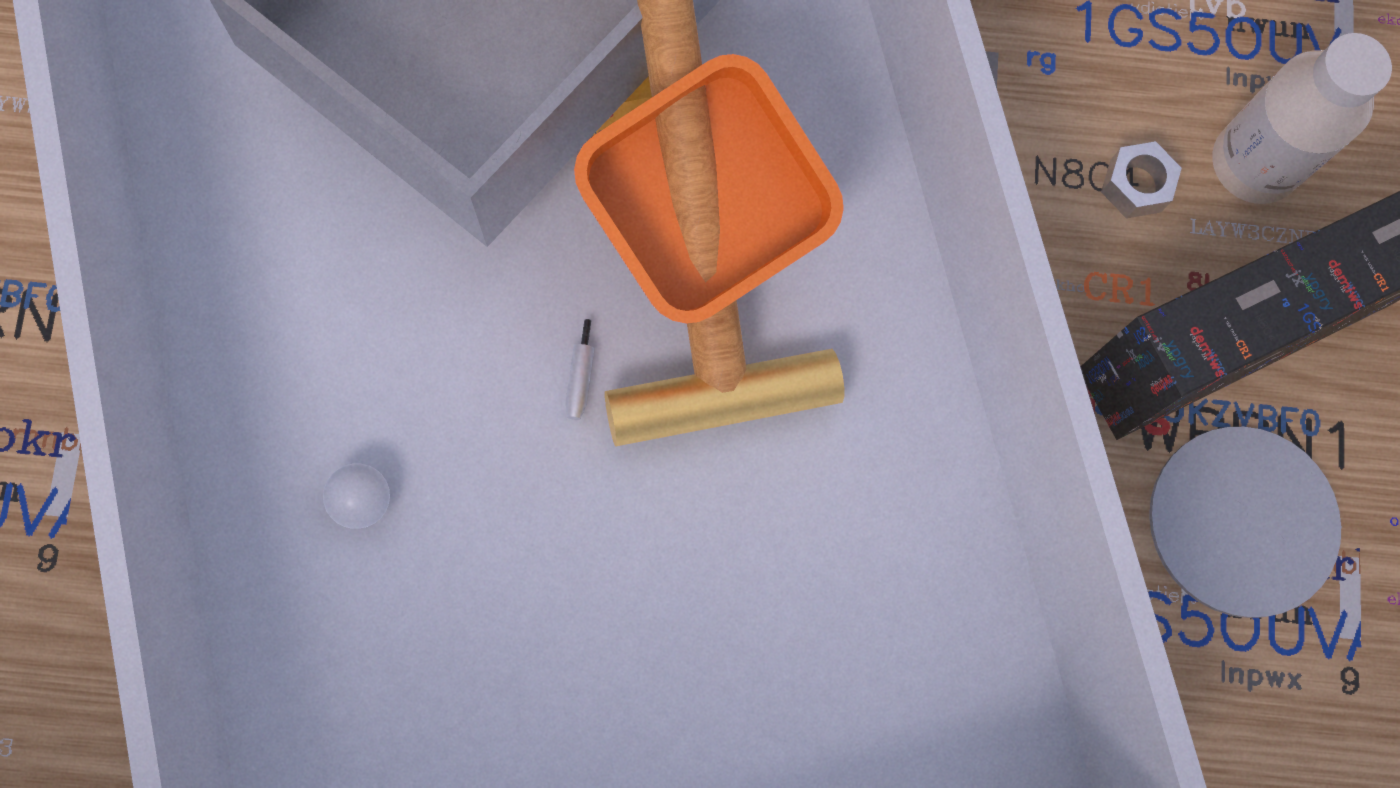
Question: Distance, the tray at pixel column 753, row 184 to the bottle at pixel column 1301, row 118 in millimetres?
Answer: About 253 mm

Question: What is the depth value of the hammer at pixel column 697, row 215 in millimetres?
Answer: About 714 mm

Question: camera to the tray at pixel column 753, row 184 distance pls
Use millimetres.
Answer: About 719 mm

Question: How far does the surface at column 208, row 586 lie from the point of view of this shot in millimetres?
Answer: About 728 mm

